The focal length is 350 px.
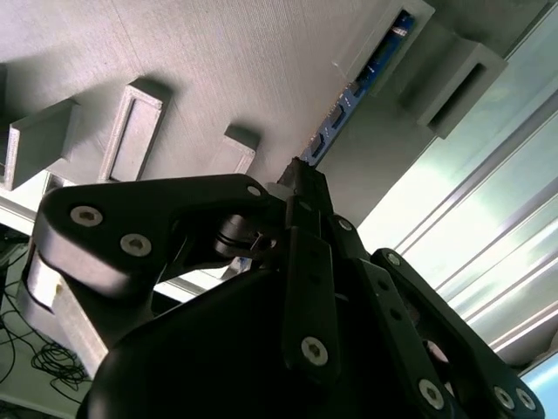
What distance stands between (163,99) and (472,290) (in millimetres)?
220

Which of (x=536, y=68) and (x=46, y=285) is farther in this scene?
(x=536, y=68)

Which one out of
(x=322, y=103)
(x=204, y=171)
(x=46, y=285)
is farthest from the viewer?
(x=204, y=171)

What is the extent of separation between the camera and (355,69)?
0.136 meters

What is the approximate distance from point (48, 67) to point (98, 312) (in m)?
0.142

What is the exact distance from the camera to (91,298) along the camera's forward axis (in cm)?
6.8

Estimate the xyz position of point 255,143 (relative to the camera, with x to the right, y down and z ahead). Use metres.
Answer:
(-0.011, -0.031, 0.167)

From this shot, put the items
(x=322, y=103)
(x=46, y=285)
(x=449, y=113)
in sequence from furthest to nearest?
(x=322, y=103) → (x=449, y=113) → (x=46, y=285)

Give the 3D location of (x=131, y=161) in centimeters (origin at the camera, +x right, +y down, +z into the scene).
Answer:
(-7.2, -2.3, 17.0)

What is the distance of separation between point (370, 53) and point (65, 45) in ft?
0.430

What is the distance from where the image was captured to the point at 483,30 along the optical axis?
0.142 metres

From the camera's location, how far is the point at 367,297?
0.288 ft

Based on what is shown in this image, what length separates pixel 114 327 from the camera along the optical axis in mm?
66

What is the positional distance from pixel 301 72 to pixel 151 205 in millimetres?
99

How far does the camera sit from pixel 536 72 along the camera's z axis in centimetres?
15.4

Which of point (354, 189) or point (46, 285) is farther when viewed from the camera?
point (354, 189)

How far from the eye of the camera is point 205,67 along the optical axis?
0.502 feet

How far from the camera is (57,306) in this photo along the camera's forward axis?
72 millimetres

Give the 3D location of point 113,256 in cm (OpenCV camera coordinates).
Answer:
(-3.2, 1.0, 6.7)

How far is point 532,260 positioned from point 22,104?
298mm

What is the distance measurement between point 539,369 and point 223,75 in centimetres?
26.5

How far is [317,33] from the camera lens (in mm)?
144

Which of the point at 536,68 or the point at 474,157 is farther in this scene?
the point at 474,157
